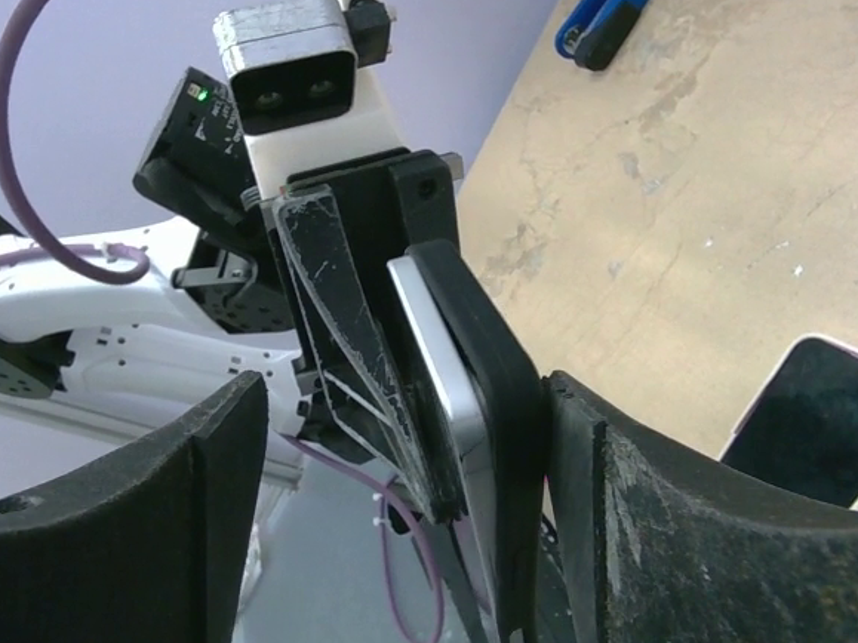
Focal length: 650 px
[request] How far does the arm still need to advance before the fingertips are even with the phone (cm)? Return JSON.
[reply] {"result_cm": 6.7}
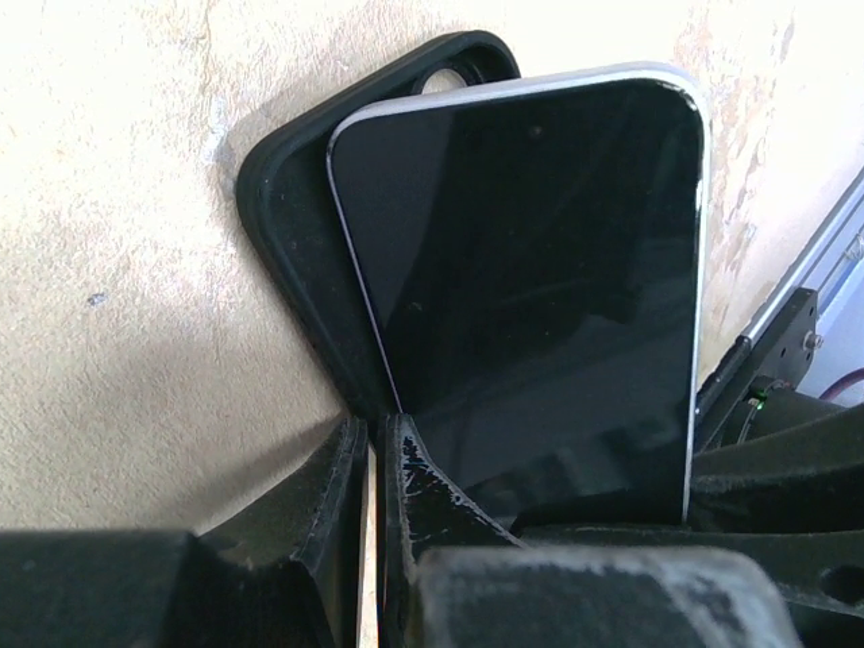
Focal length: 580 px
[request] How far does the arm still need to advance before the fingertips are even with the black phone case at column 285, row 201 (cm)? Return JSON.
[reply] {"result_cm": 1.6}
